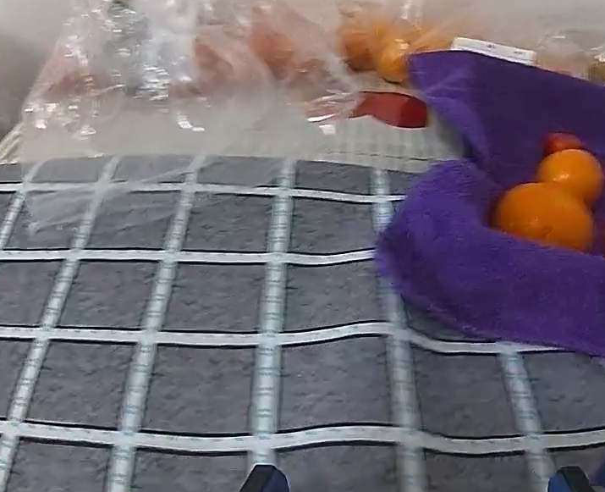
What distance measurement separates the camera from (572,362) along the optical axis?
163 millimetres

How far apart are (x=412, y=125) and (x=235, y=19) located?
0.124m

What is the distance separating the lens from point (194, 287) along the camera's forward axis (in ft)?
0.624

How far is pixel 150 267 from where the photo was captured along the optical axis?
198 mm

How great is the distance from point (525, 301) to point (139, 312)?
0.445ft

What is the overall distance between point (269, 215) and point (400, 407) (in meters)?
0.104

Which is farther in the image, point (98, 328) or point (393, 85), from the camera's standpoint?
point (393, 85)

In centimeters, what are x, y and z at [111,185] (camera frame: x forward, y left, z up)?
(22.8, 8.9, 3.0)

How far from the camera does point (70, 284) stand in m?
0.192

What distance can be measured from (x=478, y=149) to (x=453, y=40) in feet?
0.572

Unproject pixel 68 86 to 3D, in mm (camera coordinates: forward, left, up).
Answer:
(249, 126, 87)

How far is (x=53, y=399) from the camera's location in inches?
6.01

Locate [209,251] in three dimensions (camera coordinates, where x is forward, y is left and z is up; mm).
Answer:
(204, 37, -2)

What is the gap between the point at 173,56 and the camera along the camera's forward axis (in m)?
0.271

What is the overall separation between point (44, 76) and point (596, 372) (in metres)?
0.295

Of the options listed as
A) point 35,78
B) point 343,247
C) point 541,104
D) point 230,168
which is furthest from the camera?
point 35,78

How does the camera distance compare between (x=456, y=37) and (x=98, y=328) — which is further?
(x=456, y=37)

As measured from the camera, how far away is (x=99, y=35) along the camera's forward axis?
0.266 meters

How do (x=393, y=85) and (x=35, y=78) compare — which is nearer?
(x=393, y=85)

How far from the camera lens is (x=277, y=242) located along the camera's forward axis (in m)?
0.207

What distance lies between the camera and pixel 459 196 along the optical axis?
175 mm

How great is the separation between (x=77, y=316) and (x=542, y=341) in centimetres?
17.0

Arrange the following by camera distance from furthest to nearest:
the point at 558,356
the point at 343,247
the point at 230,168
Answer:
the point at 230,168, the point at 343,247, the point at 558,356
